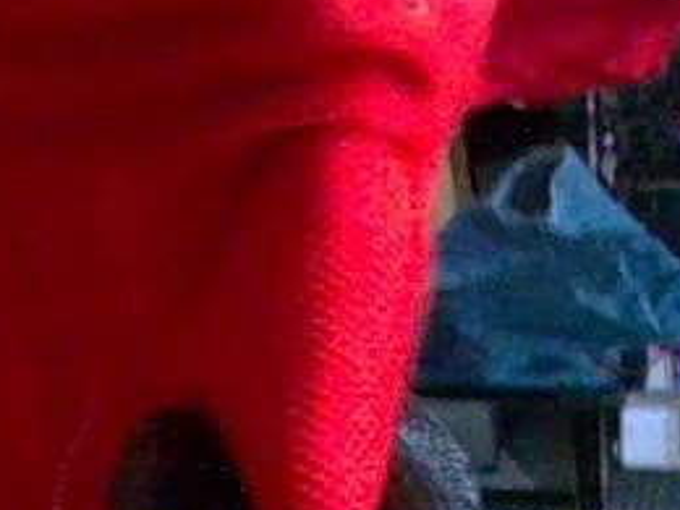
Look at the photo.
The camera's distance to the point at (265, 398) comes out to 6.4 centimeters.
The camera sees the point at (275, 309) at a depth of 6.6 centimeters.
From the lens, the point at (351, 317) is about 6.6 centimeters away.
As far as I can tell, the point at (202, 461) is 6.3 centimeters from the camera.
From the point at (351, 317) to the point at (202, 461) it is 1.3 centimeters.
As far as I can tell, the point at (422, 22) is 8.0 centimeters from the camera.
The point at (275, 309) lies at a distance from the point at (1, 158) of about 4.7 centimeters.
